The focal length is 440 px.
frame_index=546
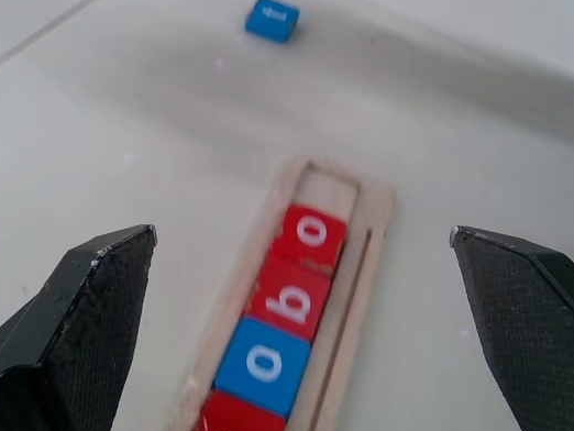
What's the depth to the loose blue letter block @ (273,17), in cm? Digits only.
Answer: 27.2
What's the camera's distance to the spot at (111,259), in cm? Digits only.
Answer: 7.6
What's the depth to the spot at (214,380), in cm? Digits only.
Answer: 16.4
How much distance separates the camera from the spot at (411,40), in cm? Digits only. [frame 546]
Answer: 31.4
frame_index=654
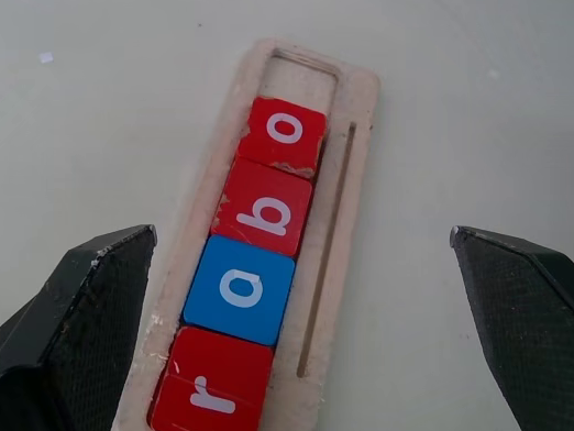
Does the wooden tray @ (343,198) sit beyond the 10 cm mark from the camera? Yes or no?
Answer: yes
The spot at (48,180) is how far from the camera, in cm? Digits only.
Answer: 15.0
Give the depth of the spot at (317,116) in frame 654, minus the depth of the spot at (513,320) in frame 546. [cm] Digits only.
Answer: 9.5
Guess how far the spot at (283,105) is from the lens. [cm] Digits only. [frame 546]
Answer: 25.9
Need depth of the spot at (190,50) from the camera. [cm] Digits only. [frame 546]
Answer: 26.6
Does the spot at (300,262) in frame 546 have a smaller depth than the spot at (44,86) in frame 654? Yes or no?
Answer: no
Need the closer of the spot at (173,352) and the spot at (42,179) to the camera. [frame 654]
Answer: spot at (173,352)
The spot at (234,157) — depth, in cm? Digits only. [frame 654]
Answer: 16.3
